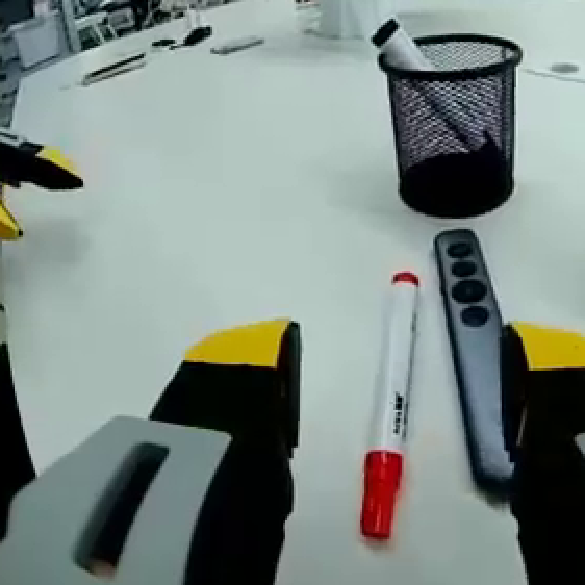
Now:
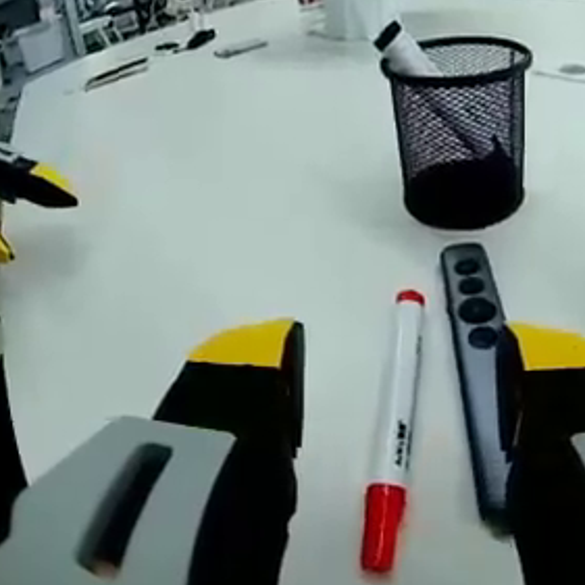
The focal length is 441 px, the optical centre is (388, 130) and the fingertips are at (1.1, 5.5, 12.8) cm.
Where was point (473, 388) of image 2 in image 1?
[466, 362]
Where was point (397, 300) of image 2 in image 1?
[392, 282]
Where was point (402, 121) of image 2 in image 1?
[398, 114]
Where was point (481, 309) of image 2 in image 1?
[474, 290]
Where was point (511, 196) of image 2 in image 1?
[501, 186]
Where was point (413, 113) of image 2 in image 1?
[409, 106]
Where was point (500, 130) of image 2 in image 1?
[492, 122]
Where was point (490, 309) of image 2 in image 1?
[481, 289]
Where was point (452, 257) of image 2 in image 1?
[445, 242]
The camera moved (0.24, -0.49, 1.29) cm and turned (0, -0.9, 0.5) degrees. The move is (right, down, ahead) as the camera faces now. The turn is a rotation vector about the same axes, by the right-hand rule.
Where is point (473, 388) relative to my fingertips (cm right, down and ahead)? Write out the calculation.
In image 1: (466, 362)
Lens distortion: too large to triangulate
Estimated depth ≈ 14.6 cm
Right of the camera ≈ 3.3 cm
Down from the camera ≈ 9.9 cm
Offset = (right, down, depth) − fingertips = (3.3, 9.9, 14.6) − (1.1, 5.5, 12.8) = (2.2, 4.4, 1.8) cm
Between the fingers? no
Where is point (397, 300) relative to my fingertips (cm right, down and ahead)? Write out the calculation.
In image 1: (392, 282)
Lens distortion: too large to triangulate
Estimated depth ≈ 19.7 cm
Right of the camera ≈ 0.4 cm
Down from the camera ≈ 8.0 cm
Offset = (right, down, depth) − fingertips = (0.4, 8.0, 19.7) − (1.1, 5.5, 12.8) = (-0.7, 2.5, 6.9) cm
Between the fingers? no
